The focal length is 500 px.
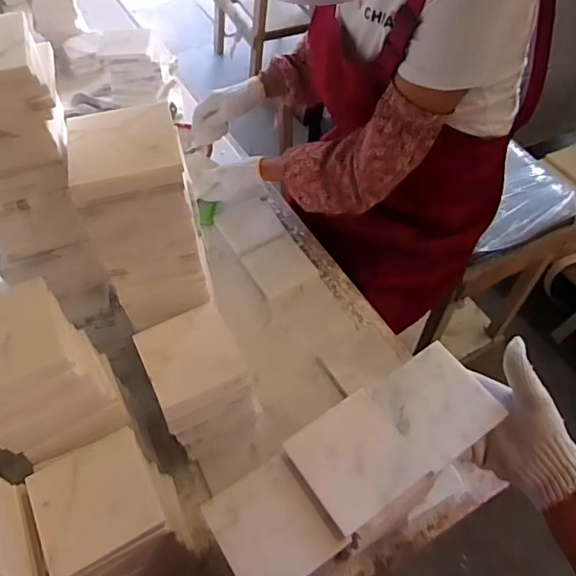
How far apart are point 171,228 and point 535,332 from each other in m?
1.67

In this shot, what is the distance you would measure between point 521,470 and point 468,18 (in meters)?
0.53

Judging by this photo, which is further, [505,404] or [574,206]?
[574,206]

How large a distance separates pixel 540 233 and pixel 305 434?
83.1 centimetres

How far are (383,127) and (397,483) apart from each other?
0.50m

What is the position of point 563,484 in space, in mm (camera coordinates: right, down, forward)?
(257, 184, 468)

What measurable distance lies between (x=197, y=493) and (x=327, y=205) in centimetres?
49.2

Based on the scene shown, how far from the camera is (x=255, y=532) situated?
44.8 centimetres

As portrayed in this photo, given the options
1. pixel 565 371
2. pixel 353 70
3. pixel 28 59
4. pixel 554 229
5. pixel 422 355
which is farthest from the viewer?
pixel 565 371

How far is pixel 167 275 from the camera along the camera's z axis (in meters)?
0.57

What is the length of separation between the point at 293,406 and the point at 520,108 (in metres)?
0.62

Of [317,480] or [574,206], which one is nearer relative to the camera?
[317,480]

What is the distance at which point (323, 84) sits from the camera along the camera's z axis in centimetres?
81.4

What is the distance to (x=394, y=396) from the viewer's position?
51.1 centimetres

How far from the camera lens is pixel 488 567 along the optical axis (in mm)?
1341

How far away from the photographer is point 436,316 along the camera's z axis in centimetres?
118.8

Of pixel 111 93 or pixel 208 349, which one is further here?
pixel 111 93

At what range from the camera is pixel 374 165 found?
2.520 ft

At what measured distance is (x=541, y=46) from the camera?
0.77 metres

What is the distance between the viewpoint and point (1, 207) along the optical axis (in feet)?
1.65

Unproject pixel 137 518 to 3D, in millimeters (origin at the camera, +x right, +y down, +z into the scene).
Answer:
(-136, 207, 452)

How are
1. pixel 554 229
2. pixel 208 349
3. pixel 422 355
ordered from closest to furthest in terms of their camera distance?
pixel 422 355
pixel 208 349
pixel 554 229

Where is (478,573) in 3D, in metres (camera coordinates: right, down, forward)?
(0.507, 0.762, 1.340)
